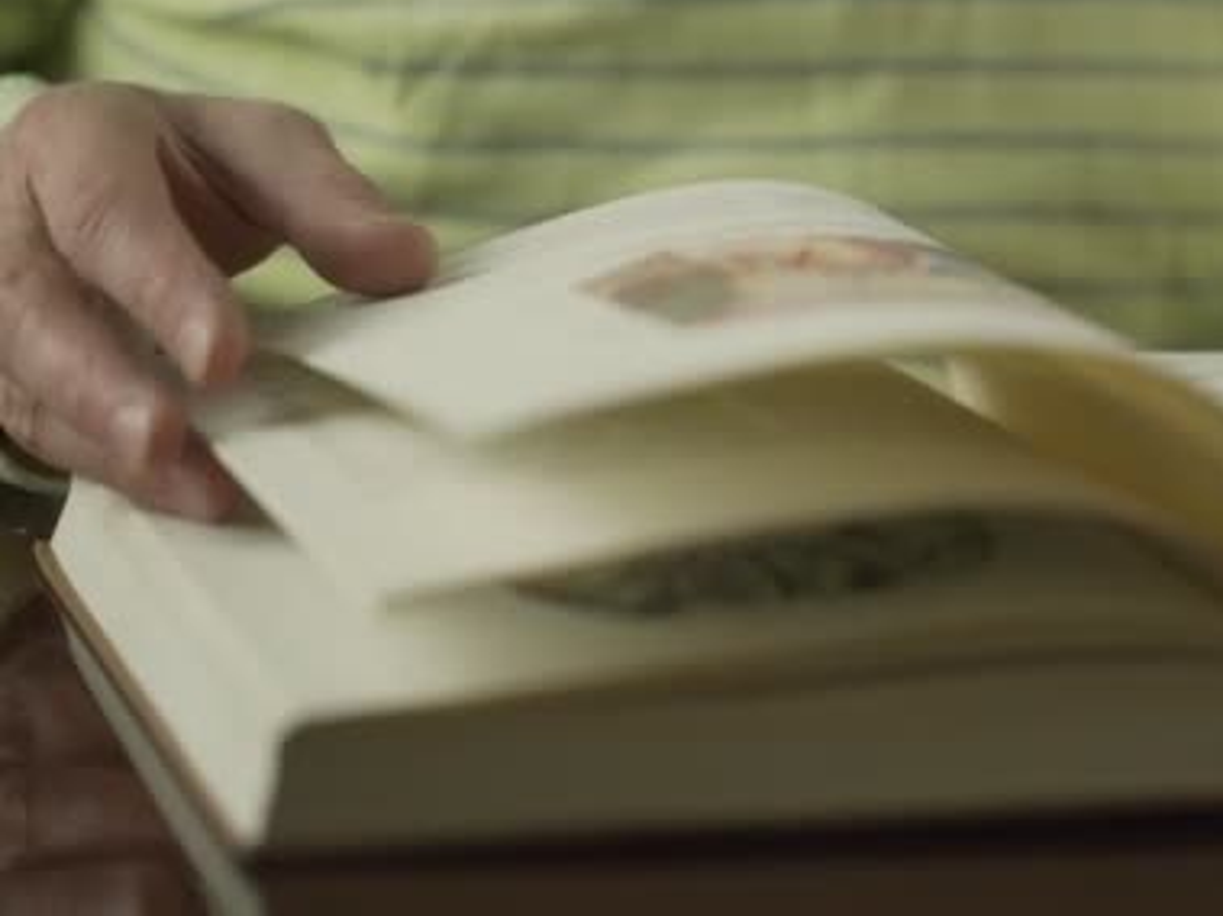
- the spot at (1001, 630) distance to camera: 729 millimeters
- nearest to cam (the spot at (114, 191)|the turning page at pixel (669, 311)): the turning page at pixel (669, 311)
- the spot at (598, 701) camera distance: 712 millimeters
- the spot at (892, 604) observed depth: 729 millimeters
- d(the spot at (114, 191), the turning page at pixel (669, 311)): 186 millimeters
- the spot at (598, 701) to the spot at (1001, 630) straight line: 75 millimeters
